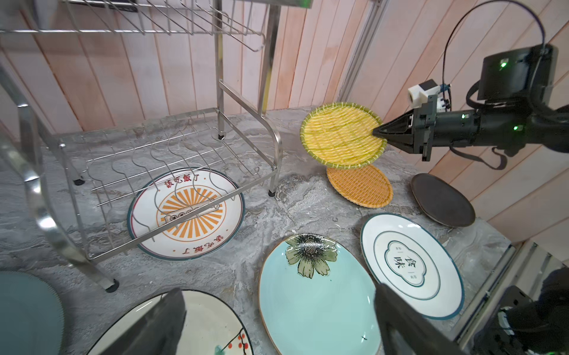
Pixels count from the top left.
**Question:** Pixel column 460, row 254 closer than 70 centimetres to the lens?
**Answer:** yes

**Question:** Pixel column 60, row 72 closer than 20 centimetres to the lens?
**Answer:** no

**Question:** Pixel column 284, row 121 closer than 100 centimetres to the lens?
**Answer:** yes

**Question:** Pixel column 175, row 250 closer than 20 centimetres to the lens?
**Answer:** no

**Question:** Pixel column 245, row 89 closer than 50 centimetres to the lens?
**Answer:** no

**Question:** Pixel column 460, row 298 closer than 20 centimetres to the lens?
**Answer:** no

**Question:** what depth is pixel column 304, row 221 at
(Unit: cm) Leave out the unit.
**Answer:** 42.3

